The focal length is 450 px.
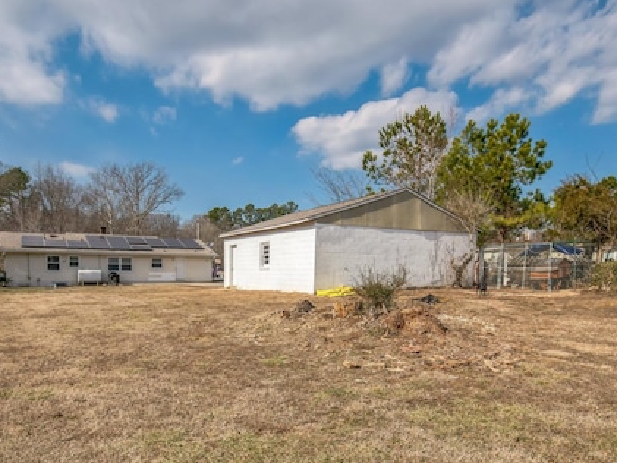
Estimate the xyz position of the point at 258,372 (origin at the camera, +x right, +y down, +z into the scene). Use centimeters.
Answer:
(-59, 164, 522)

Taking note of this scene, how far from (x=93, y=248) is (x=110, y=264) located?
57.9 inches

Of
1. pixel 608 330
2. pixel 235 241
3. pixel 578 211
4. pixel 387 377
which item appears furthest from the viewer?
pixel 578 211

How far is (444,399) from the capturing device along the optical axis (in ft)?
14.3

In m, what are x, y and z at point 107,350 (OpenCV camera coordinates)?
(-2.92, 1.73, 6.38)

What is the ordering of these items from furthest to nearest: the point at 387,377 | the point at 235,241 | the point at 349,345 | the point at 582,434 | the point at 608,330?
the point at 235,241 → the point at 608,330 → the point at 349,345 → the point at 387,377 → the point at 582,434

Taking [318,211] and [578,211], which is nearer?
[318,211]

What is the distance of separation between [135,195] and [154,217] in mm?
3821

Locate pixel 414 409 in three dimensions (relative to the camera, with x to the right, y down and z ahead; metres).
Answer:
(0.93, 1.57, 4.07)

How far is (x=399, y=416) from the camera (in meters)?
3.88

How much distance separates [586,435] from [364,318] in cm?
408

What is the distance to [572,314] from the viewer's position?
10153 mm

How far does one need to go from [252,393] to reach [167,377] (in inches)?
46.1

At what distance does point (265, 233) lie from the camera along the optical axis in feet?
61.0

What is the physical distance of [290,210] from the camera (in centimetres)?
5892

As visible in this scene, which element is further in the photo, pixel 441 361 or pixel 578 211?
pixel 578 211

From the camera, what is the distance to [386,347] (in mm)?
6293

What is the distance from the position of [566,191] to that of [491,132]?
9.60 metres

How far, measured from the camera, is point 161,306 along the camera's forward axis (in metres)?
12.4

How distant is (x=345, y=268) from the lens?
15.9 metres

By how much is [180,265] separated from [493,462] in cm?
2731

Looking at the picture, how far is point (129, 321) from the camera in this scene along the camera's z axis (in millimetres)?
9367

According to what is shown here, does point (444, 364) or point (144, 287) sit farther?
point (144, 287)
